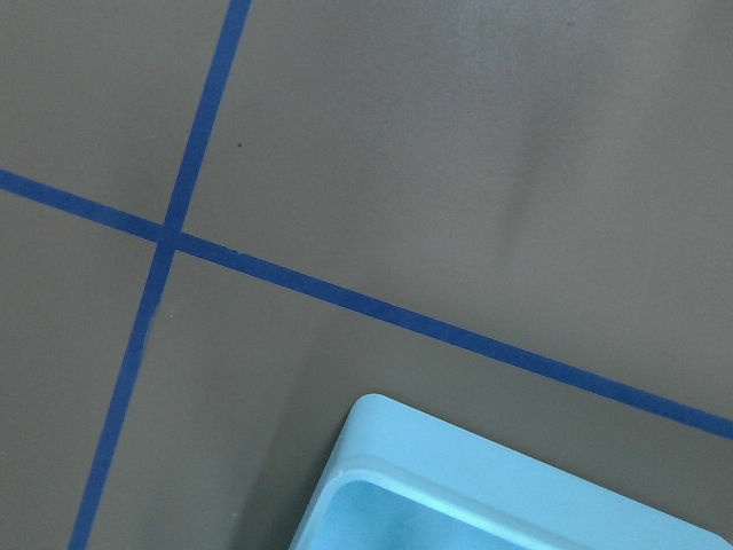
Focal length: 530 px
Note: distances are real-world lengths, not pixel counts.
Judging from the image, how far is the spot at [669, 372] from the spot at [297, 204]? Around 22.7 cm, point to point.
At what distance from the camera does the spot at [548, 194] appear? The depth is 28.4 cm.
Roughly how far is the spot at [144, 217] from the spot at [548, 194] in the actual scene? It comes to 22.2 cm.
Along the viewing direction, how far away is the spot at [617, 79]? Maybe 27.5 cm.
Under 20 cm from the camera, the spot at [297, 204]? Nope
